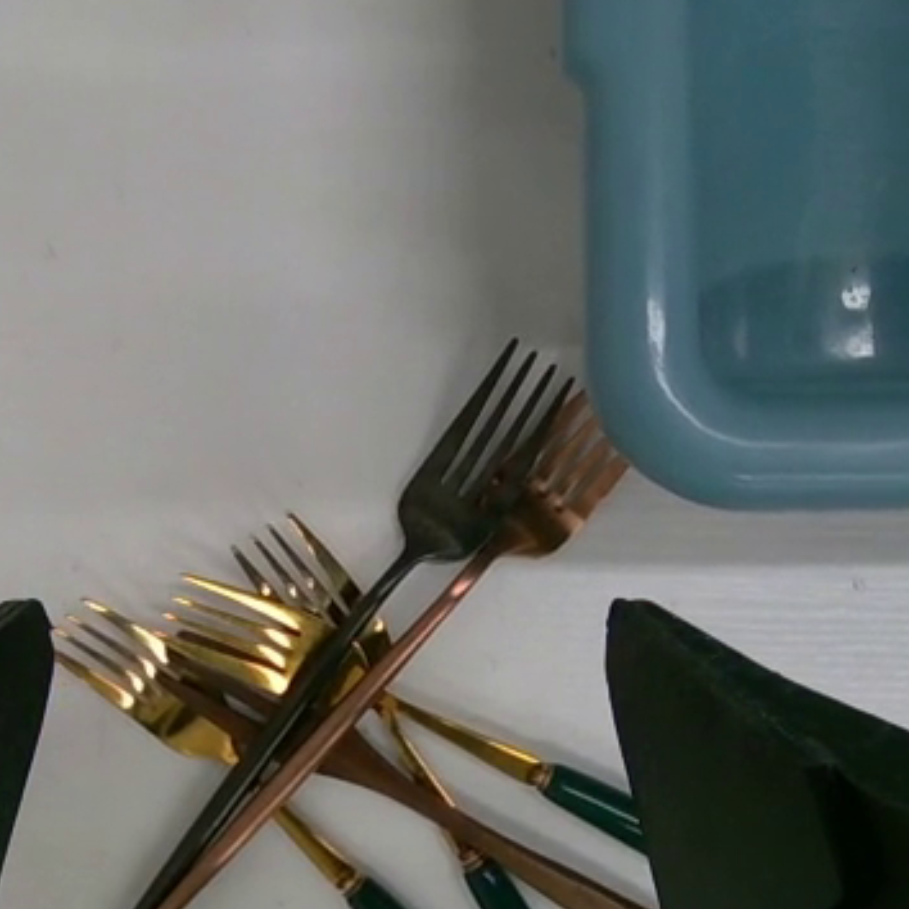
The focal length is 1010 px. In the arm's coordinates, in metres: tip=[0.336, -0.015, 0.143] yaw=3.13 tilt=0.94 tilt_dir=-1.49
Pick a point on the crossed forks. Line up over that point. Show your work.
Crossed forks: pixel (332, 717)
Going straight down, the gripper lands at: (394, 594)
Error right in the picture ≈ -0.017 m
Error up in the picture ≈ -0.033 m
Picture right, in the arm's axes = (cos(yaw), sin(yaw)) = (cos(3.13), sin(3.13)) = (-1.000, 0.012)
Picture up, in the arm's axes = (-sin(yaw), cos(yaw)) = (-0.012, -1.000)
Move = error right × picture right + error up × picture up = -0.017 × (-1.000, 0.012) + (-0.033) × (-0.012, -1.000) = (0.017, 0.033) m
Target = tip + move = (0.336, -0.015) + (0.017, 0.033) = (0.353, 0.018) m
Distance to move = √(0.017² + 0.033²) = 0.037 m
Lined up to begin with (within 0.02 m)? 0.037 ≥ 0.02, so no
